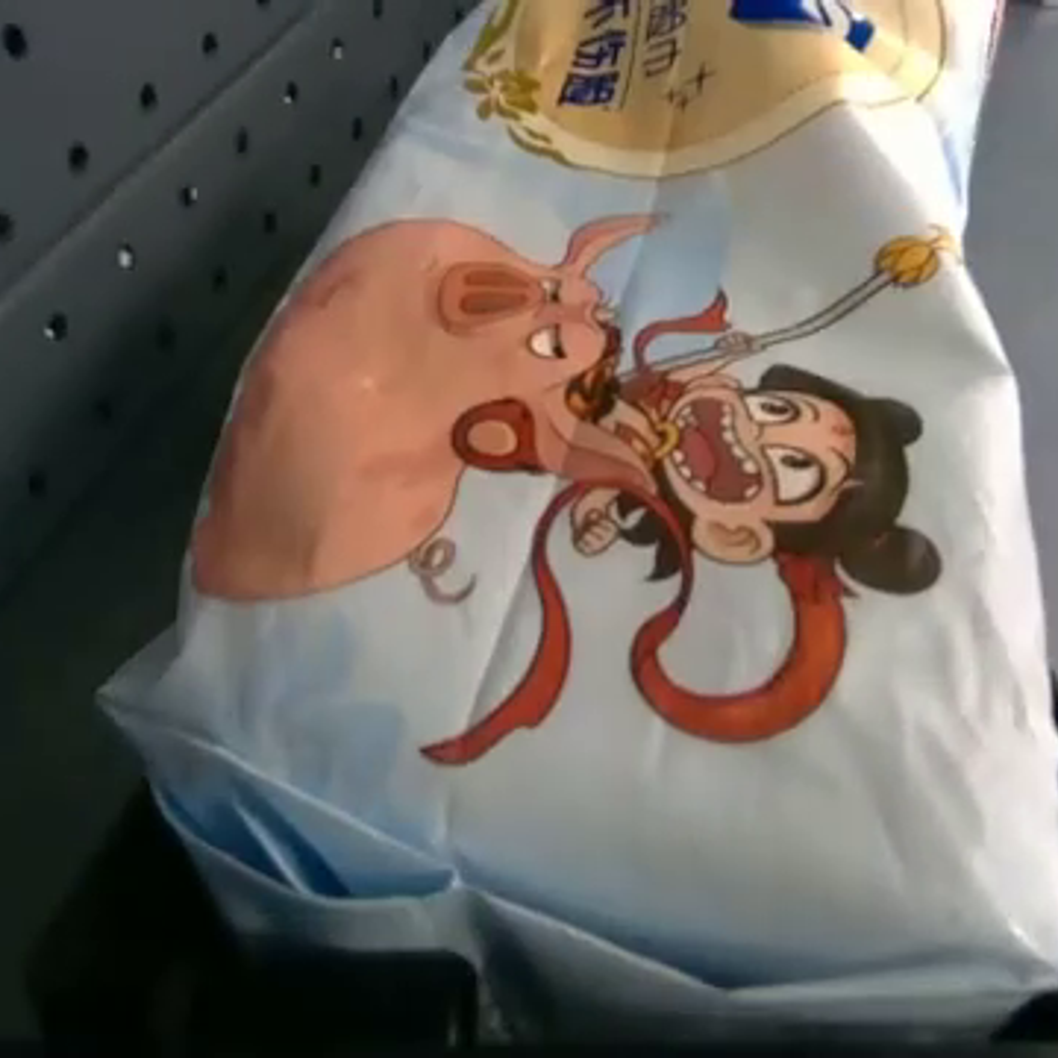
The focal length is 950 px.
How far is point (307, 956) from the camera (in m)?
0.06
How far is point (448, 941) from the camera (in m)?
0.06
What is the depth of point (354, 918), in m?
0.06
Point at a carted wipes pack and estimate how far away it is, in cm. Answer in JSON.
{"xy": [586, 703], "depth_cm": 6.2}
